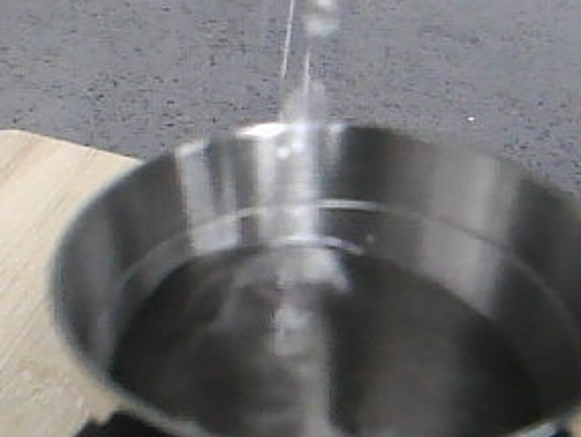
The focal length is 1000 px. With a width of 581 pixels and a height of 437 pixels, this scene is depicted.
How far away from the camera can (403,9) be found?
1.731ft

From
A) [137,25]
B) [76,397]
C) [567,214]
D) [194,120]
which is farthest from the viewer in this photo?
[137,25]

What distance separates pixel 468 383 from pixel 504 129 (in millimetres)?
341

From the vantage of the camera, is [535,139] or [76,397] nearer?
[76,397]

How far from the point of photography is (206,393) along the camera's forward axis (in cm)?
10.0

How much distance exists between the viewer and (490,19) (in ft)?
1.74

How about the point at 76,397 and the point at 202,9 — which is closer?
the point at 76,397

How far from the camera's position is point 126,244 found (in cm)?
10.2

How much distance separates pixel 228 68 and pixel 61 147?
123 mm

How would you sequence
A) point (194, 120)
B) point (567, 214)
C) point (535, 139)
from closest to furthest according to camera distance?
point (567, 214) → point (194, 120) → point (535, 139)

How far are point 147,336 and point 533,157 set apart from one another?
0.33m

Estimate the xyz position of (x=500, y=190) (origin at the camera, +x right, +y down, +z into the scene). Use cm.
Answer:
(2.2, -0.3, 10.3)

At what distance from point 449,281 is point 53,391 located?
16.6 centimetres

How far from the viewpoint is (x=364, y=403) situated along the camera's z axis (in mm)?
101

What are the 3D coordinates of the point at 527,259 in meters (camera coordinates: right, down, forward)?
(0.023, 0.004, 0.097)

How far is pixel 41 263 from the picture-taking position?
0.29 meters

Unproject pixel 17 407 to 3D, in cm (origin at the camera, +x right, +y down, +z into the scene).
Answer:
(-6.4, 4.4, 24.3)

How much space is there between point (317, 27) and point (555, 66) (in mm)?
121

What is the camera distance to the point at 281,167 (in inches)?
4.19

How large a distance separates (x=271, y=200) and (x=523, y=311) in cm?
2.8

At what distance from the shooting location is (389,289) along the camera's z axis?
10.5cm

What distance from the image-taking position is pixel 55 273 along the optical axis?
3.80 inches
